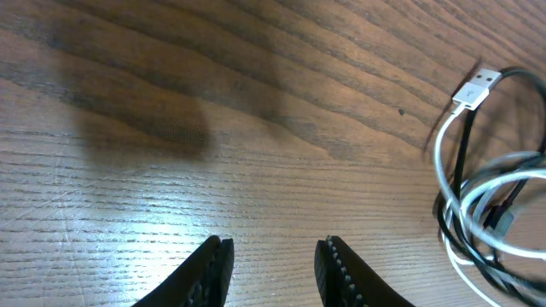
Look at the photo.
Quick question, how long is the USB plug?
3.6 centimeters
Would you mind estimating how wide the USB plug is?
1.4 centimeters
